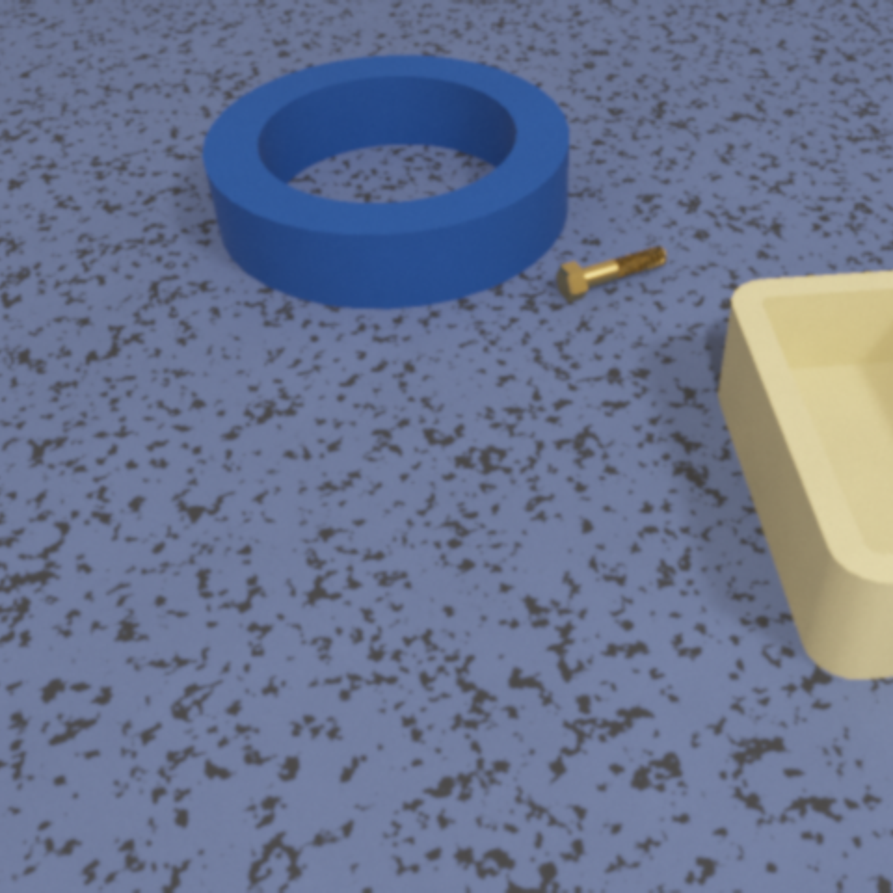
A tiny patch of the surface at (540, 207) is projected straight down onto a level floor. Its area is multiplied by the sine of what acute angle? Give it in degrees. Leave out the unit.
0
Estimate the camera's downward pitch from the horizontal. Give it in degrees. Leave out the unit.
43
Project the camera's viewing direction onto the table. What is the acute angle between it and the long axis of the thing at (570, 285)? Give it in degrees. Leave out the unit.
70
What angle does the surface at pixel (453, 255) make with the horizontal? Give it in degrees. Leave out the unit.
90
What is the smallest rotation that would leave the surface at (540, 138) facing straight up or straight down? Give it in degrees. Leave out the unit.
0
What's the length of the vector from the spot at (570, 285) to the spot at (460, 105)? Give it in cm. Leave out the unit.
9.1
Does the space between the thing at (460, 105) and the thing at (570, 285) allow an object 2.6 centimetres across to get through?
no
